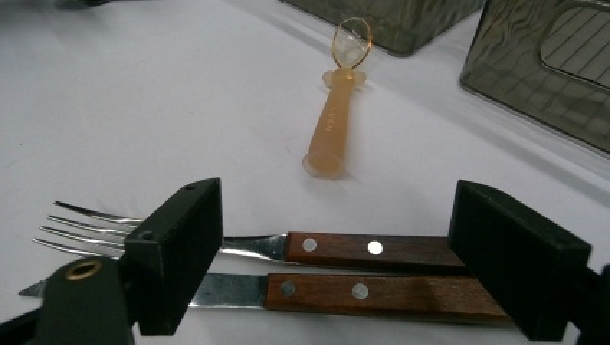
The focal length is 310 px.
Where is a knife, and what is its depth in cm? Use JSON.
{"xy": [439, 298], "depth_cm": 11.2}
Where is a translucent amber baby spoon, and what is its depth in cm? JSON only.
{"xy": [322, 161], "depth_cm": 15.6}
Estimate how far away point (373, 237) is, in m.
0.13
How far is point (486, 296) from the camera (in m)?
0.11
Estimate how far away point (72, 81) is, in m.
0.23
